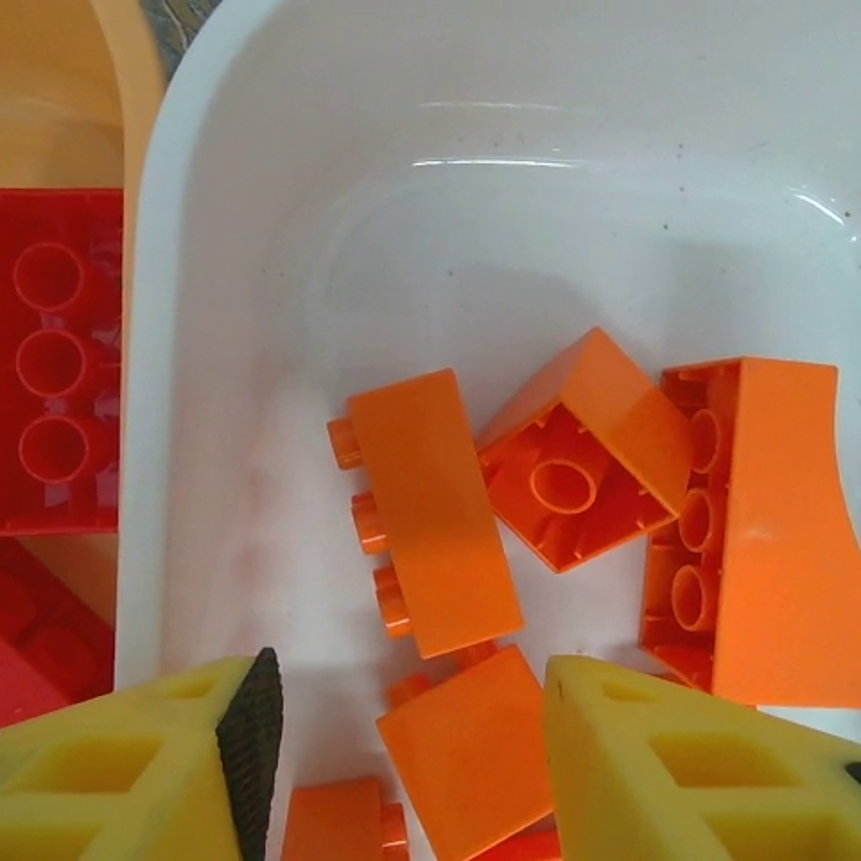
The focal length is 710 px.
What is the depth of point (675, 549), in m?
0.147
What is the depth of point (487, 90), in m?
0.121
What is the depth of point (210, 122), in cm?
8.9
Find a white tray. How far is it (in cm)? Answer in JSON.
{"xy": [409, 187], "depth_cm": 14.5}
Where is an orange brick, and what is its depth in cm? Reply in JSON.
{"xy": [445, 591], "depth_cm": 12.4}
